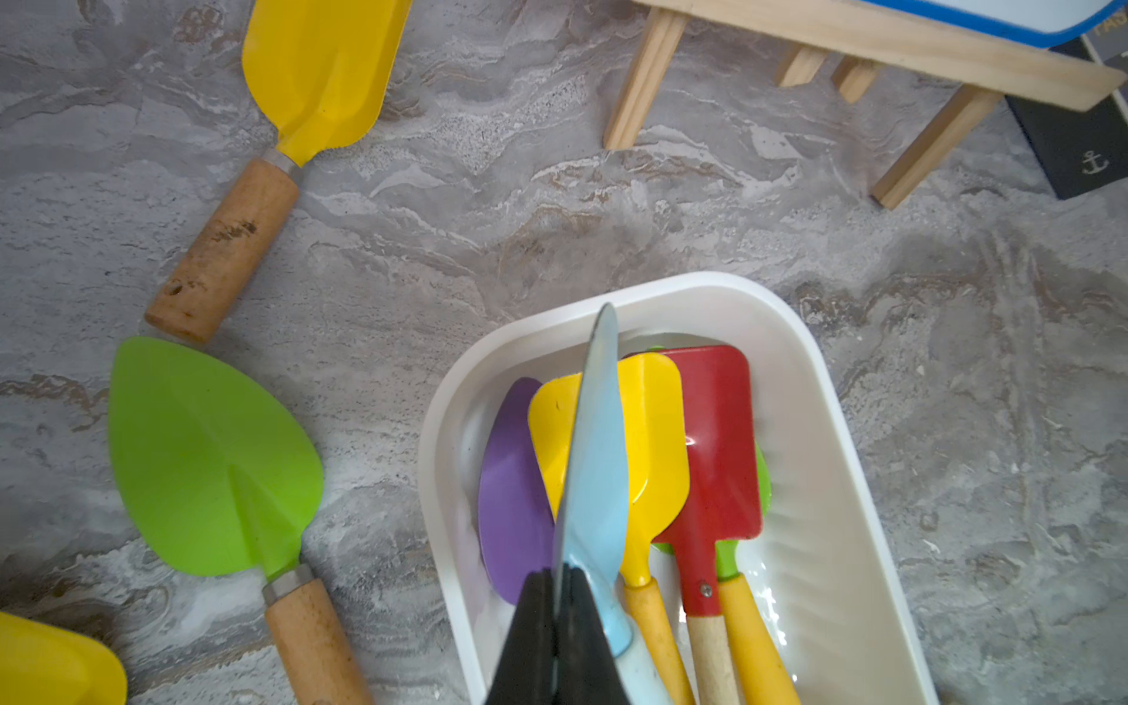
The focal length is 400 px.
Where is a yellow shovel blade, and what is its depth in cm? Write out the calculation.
Pixel: (319, 50)
Opposite edges: (247, 82), (386, 82)
Size in pixels = 386 - 247 = 139 px
Actual size ≈ 6.3 cm
Distance = focal length * actual size / size in pixels = 400 * 6.3 / 139 = 18.1 cm
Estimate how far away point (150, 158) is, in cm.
18.6
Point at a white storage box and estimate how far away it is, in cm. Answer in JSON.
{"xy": [820, 571], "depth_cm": 18.5}
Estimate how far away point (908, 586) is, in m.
0.229
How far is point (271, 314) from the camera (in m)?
0.188
